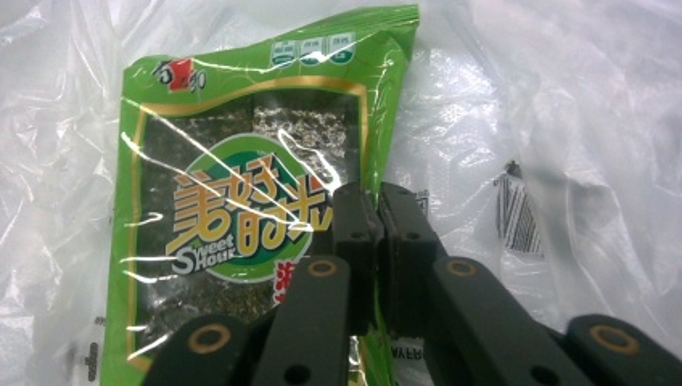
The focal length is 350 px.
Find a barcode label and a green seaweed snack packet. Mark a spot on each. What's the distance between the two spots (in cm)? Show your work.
Barcode label: pixel (515, 213), depth ≈ 10.8 cm
Green seaweed snack packet: pixel (242, 200), depth ≈ 10.7 cm
Gap in the image plane ≈ 8.5 cm
Depth gap = 10.8 − 10.7 = 0.1 cm
Straight-line distance = √(gap in the image plane² + depth gap²) = √(8.5² + 0.1²) = 8.5 cm
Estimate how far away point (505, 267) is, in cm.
10.6
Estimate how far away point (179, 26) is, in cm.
16.4
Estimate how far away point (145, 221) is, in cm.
11.4
